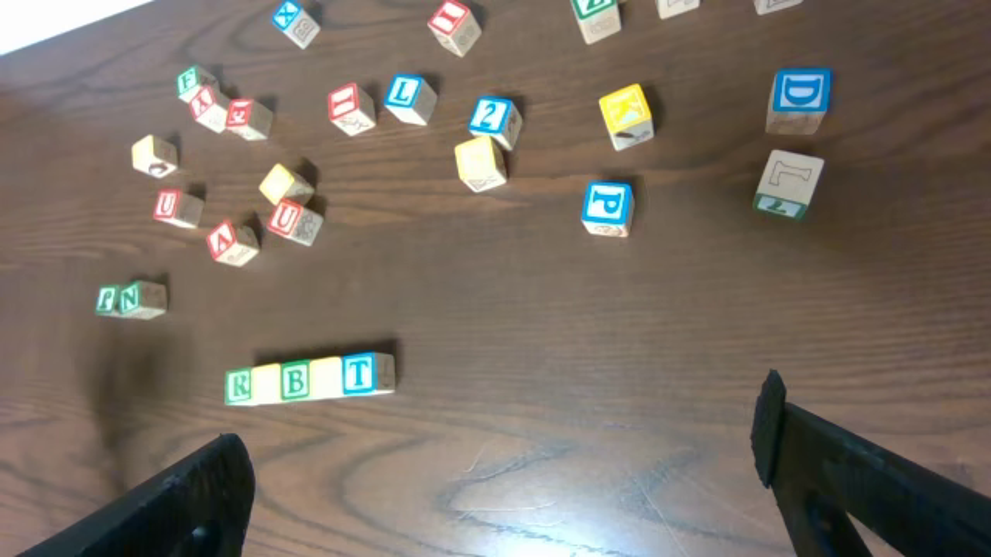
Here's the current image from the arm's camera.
**Question:** Looking from the camera, where would a wedge on the red-lettered cube seen at (349,101) stop it from drifting sideways into the yellow block seen at (624,102), right or left?
**Answer:** right

**Question:** Would the red-lettered cube seen at (349,101) have to shift right in the image to move horizontally toward the yellow block seen at (624,102)?
**Answer:** yes

